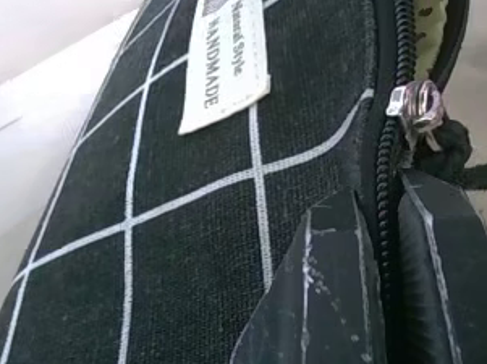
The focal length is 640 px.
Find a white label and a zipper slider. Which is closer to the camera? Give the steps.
White label: at (228, 75), depth ≈ 14.6 cm
Zipper slider: at (415, 102), depth ≈ 10.1 cm
Comparison: 10.1 < 14.6
Answer: zipper slider
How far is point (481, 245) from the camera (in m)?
0.072
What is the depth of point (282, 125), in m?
0.125
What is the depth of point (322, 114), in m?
0.118
